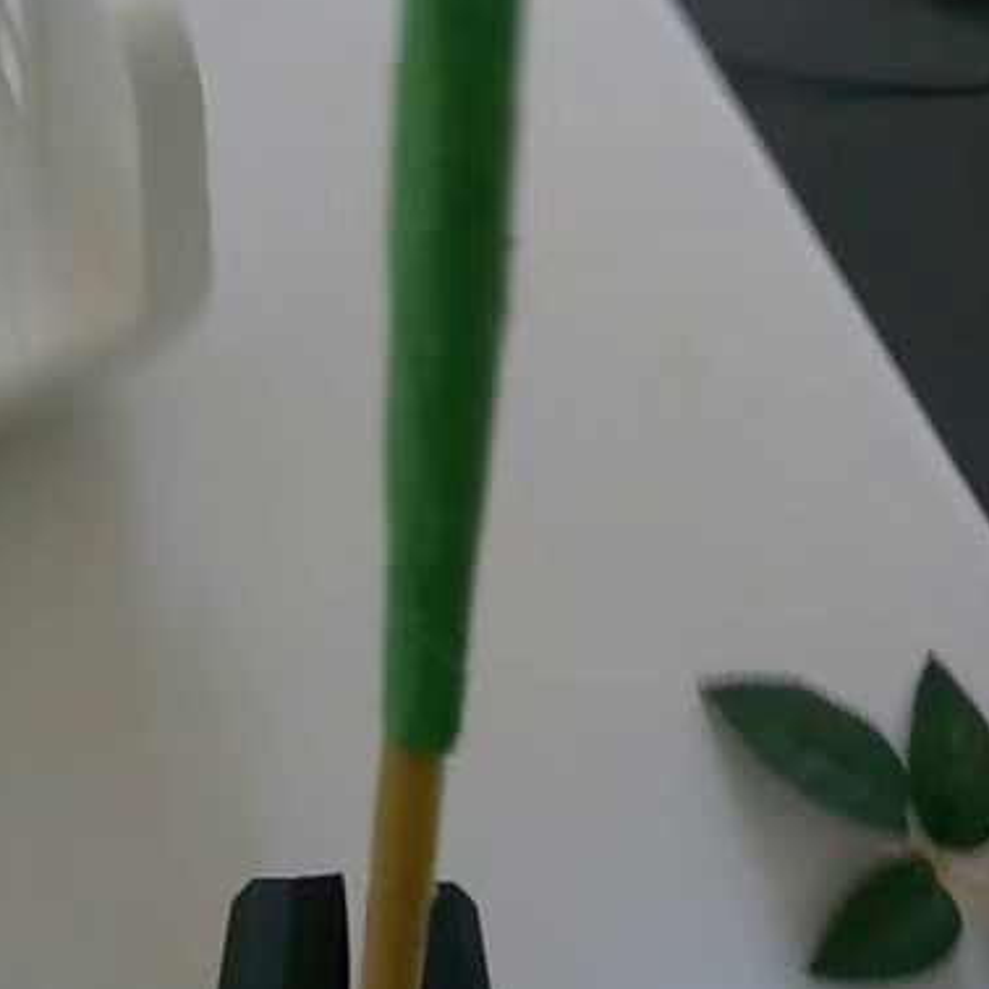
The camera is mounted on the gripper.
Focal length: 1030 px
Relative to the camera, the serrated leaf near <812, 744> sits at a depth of 32.6 centimeters.
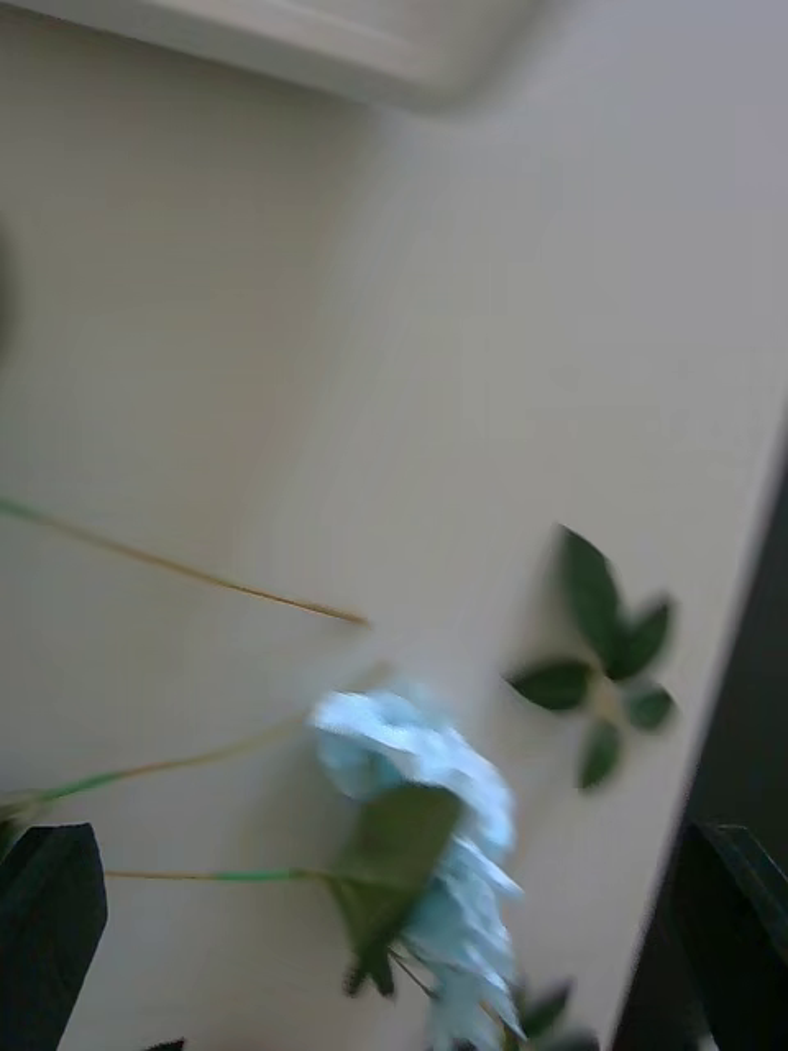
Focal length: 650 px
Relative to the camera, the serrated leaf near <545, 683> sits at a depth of 35.4 centimeters.
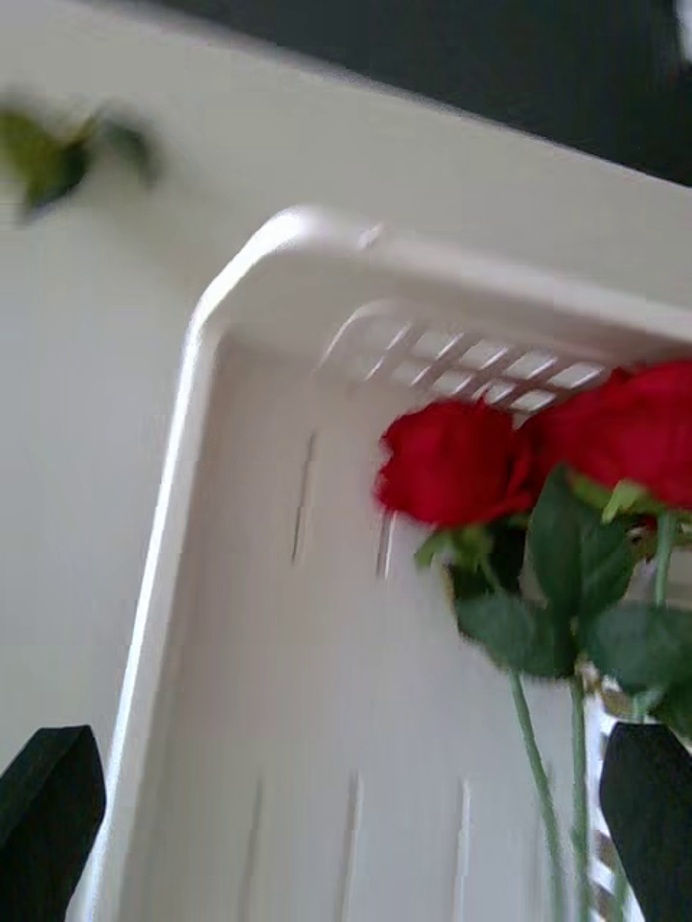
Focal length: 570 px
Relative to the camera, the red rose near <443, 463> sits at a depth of 27.1 centimeters.
